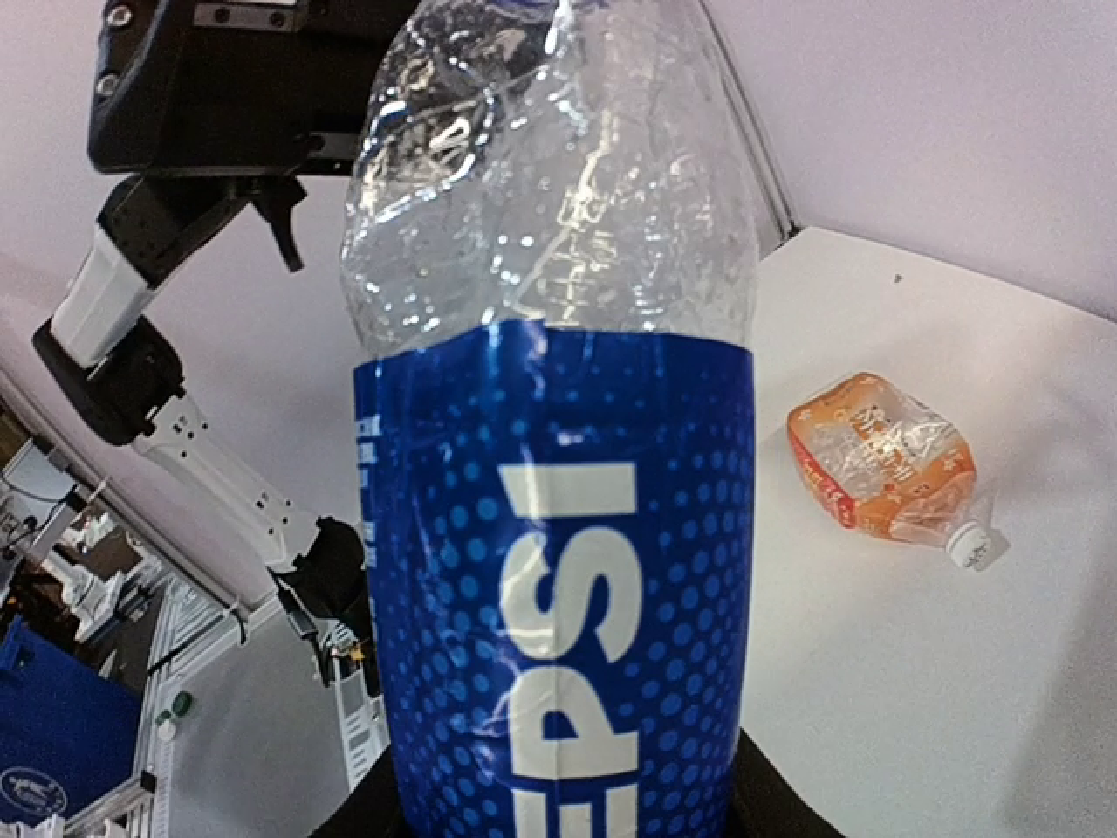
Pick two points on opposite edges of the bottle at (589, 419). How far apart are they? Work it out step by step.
Real size ≈ 4.6 cm
Edges: (358, 419), (753, 419)
Apparent size = 753 - 358 = 395 px
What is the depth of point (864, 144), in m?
0.611
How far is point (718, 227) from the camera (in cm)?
6.8
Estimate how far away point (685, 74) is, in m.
0.067
